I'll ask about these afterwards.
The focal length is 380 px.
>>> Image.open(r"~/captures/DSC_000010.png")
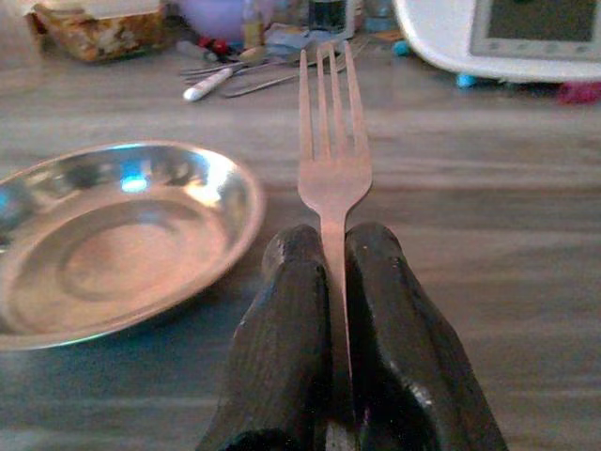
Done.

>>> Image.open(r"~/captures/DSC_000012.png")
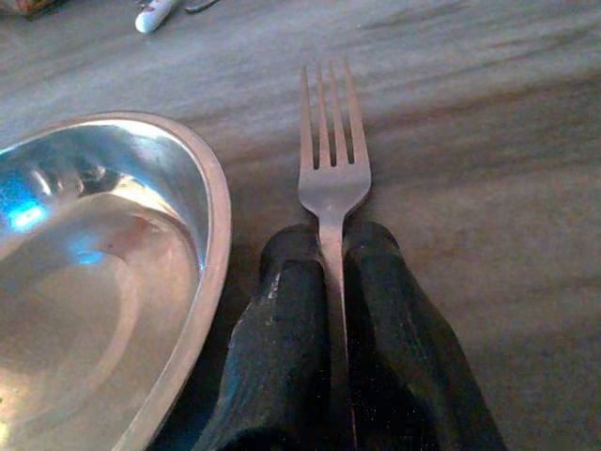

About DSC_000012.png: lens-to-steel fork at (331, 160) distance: 12.7 centimeters.
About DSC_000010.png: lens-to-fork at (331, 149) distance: 12.9 centimeters.
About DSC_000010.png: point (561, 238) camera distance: 19.2 centimeters.
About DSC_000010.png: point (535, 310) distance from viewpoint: 15.6 centimeters.
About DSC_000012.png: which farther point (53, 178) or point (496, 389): Point (53, 178).
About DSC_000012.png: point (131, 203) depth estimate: 13.9 centimeters.
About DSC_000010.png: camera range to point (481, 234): 19.6 centimeters.
